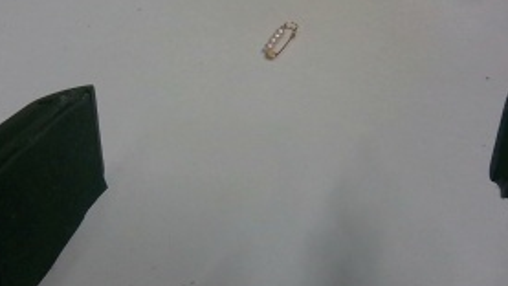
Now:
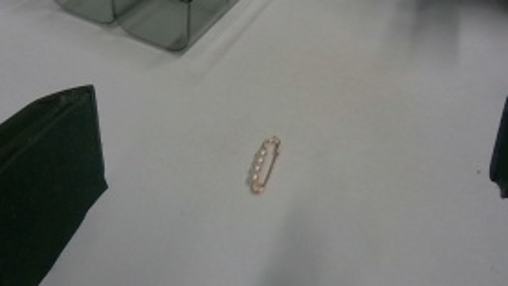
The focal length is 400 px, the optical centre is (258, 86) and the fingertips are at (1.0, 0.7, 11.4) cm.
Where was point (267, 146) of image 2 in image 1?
[285, 30]
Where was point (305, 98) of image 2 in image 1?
[327, 3]
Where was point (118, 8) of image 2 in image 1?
out of view
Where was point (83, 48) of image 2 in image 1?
out of view
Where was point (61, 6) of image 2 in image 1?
out of view
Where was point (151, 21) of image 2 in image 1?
out of view
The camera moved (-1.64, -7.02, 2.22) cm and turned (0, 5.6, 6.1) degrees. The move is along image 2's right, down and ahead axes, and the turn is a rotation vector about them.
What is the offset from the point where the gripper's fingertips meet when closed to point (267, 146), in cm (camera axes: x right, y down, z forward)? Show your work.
Same point in image 1: (285, 30)
Lens distortion: small
Corrected for the turn = (285, 30) rotated by (0, -5.6, -6.1) degrees = (240, 30)
Parallax in y = 30 − 146 = -116 px
Pixels from centre = 30 − 86 = -56 px
Depth = (focal length × move down − pixels from centre × move ahead) ÷ parallax = (400 × (-7.02) − (-56) × 2.22) ÷ (-116) = (-2808 − (-124.32)) ÷ (-116) = -2683.68 ÷ (-116) = 23.1 cm
Right of the camera = (x − centre x) × depth ÷ focal length = (267 − 258) × 23.1 ÷ 400 = 0.5 cm
Down from the camera = (y − centre y) × depth ÷ focal length = (146 − 86) × 23.1 ÷ 400 = 3.5 cm
From the fingertips = (right, down, depth) − fingertips = (0.5, 3.5, 23.1) − (1.0, 0.7, 11.4) = (-0.5, 2.8, 11.7) cm
If I closed now, would that point be between the fingertips? no
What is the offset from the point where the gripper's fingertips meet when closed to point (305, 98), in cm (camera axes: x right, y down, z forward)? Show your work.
Same point in image 1: (327, 3)
Lens distortion: small
Corrected for the turn = (327, 3) rotated by (0, -5.6, -6.1) degrees = (278, -1)
Parallax in y = -1 − 98 = -99 px
Pixels from centre = -1 − 86 = -87 px
Depth = (focal length × move down − pixels from centre × move ahead) ÷ parallax = (400 × (-7.02) − (-87) × 2.22) ÷ (-99) = (-2808 − (-193.14)) ÷ (-99) = -2614.86 ÷ (-99) = 26.4 cm
Right of the camera = (x − centre x) × depth ÷ focal length = (305 − 258) × 26.4 ÷ 400 = 3.1 cm
Down from the camera = (y − centre y) × depth ÷ focal length = (98 − 86) × 26.4 ÷ 400 = 0.8 cm
From the fingertips = (right, down, depth) − fingertips = (3.1, 0.8, 26.4) − (1.0, 0.7, 11.4) = (2.1, 0.1, 15.0) cm
If I closed now, would that point be between the fingertips? no
